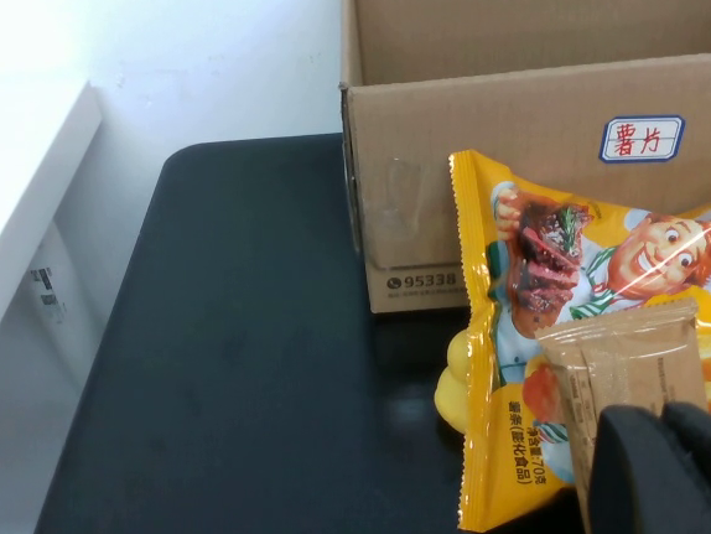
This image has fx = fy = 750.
Where in the image do you see the brown packet, and how far from the camera (in centimetres)?
(622, 364), 28 cm

Locate the orange bag with one point.
(585, 285)

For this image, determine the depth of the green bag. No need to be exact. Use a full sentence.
This image doesn't seem to have a green bag in it.

Depth-wise, which is further back, point (607, 434) or point (396, 248)? Use a full sentence.
Between point (396, 248) and point (607, 434), the one that lies farther from the camera is point (396, 248).

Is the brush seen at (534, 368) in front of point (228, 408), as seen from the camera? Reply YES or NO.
I can't see the brush here.

Along the viewing direction, how far away is point (276, 273)? No need to be exact. Use a full sentence.
Judging by eye, point (276, 273) is 49 cm from the camera.

